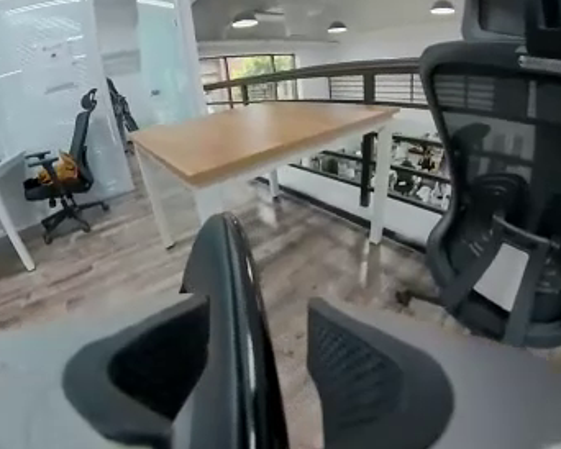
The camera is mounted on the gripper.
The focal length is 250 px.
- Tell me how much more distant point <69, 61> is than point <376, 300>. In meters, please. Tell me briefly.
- Roughly 0.41 m farther from the camera.
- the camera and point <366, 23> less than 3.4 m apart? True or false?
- false
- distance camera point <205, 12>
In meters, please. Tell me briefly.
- Around 3.62 m.
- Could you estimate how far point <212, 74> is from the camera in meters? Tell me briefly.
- Depth: 4.73 m.
